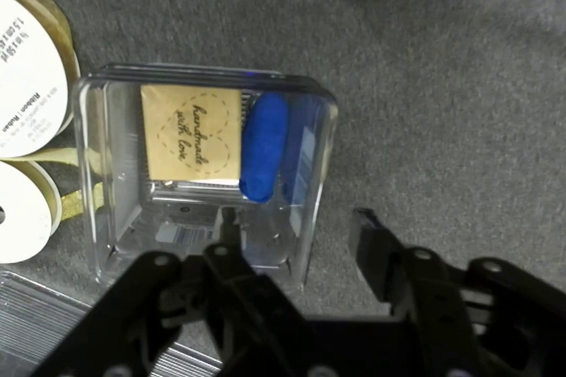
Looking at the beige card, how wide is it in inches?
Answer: ~1.9 in
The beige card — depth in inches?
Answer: ~7.6 in
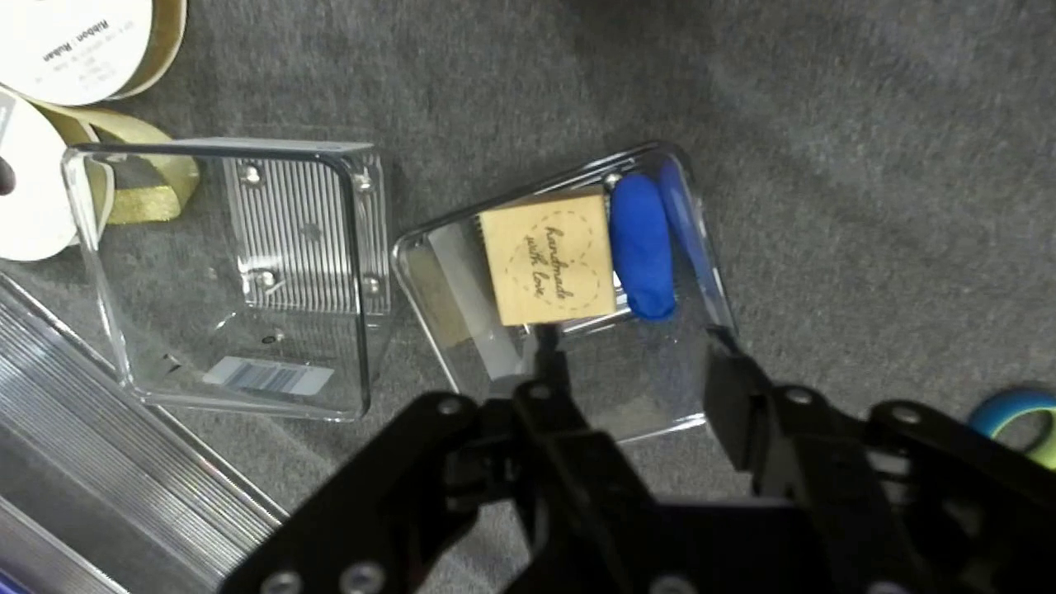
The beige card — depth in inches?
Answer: ~9.9 in
